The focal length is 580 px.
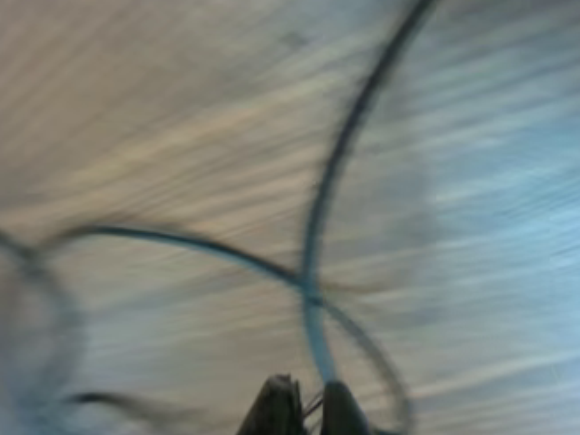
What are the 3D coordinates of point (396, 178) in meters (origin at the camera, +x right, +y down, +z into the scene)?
(0.040, -0.015, 0.215)

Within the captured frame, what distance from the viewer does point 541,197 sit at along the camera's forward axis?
20.2 centimetres

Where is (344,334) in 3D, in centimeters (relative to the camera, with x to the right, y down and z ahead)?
(2.7, 5.6, 27.7)

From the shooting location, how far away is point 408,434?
31.2 centimetres

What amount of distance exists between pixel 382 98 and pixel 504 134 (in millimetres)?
43

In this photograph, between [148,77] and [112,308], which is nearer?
[148,77]

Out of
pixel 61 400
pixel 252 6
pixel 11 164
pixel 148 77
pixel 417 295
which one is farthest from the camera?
pixel 61 400

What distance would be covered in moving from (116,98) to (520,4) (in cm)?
15.2

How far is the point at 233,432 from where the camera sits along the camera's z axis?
1.189ft

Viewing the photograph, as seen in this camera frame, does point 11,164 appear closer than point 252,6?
No

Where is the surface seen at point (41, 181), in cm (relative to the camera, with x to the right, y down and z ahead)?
(-11.5, -1.7, 27.1)

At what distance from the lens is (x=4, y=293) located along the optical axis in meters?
0.337

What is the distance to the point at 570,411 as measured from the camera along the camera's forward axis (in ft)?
0.874

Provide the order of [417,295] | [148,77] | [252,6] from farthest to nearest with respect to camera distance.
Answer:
[417,295] → [148,77] → [252,6]

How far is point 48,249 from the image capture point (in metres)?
0.301

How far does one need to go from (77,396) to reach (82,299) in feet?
0.347

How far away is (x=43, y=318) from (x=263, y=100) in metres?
0.212

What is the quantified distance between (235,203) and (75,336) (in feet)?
0.529

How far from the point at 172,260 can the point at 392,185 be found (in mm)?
117

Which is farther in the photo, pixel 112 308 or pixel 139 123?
pixel 112 308

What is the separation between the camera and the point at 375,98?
0.647ft

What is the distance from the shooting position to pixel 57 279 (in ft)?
1.030

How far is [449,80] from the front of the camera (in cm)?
18.6
